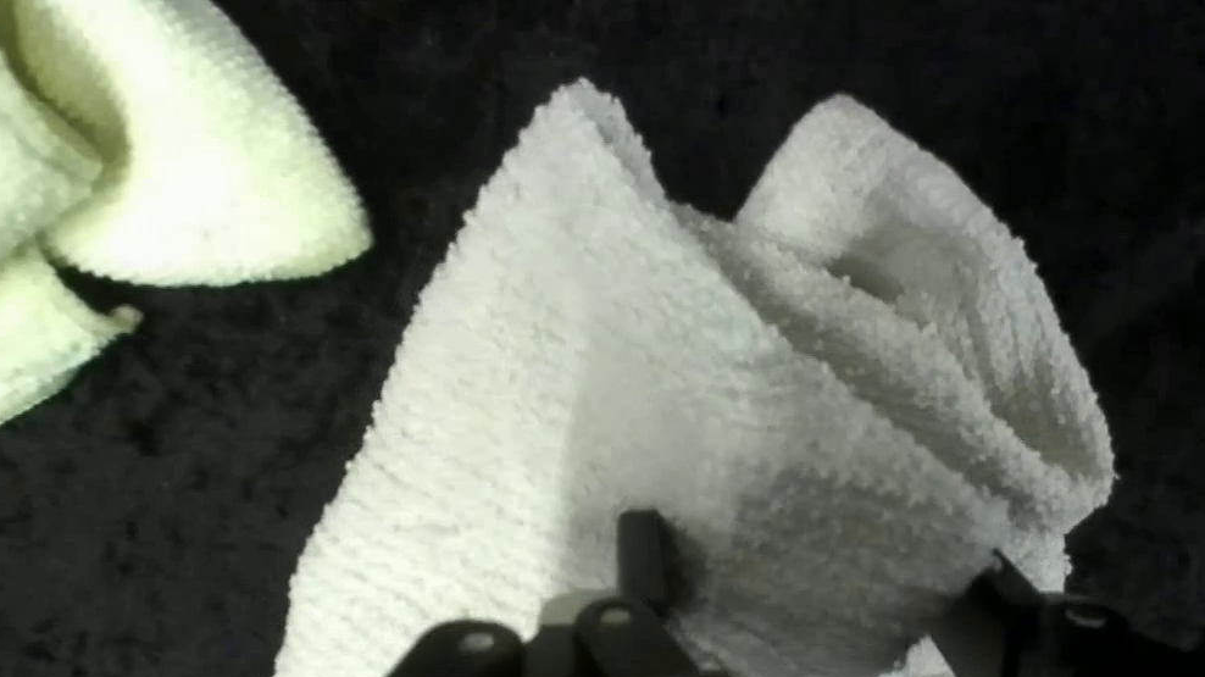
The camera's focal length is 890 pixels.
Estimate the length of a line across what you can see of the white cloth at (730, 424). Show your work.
Real size ≈ 13.7 cm
Opposite edges: (367, 439), (1098, 409)
Size in the image = √((1098 - 367)² + (439 - 409)²) = 732 px
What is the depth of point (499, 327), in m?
0.165
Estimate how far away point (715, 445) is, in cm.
14.4
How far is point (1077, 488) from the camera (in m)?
0.153
